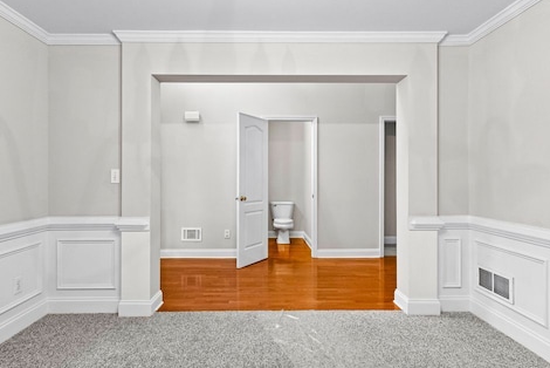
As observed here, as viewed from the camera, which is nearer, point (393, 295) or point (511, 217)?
point (511, 217)

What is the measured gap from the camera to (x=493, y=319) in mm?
3082

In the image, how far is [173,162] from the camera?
528 centimetres

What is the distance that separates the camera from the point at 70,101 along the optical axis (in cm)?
322

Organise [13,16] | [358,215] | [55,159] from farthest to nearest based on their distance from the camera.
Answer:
[358,215] → [55,159] → [13,16]

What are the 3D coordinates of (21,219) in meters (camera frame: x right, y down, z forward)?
(-2.07, 0.29, 2.91)

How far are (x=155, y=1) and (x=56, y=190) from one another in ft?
6.14

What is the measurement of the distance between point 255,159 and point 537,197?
336cm

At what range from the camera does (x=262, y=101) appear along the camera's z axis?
5.32 metres

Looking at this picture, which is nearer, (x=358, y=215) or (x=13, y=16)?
(x=13, y=16)

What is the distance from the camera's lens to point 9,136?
276 centimetres

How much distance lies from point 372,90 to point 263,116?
1627 millimetres

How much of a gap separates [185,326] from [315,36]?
8.88ft

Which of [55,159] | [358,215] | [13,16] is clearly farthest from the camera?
[358,215]

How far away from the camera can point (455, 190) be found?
3.41 metres

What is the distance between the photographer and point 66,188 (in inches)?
127

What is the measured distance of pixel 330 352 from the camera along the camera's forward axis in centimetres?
258

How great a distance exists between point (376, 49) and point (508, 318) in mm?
2447

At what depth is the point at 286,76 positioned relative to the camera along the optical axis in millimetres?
3295

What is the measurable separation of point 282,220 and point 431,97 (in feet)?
11.6

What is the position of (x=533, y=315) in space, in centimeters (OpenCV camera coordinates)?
(182, 93, 266)

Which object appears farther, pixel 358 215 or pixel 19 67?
pixel 358 215

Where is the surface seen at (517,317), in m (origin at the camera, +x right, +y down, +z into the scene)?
(1.82, 0.99, 2.82)
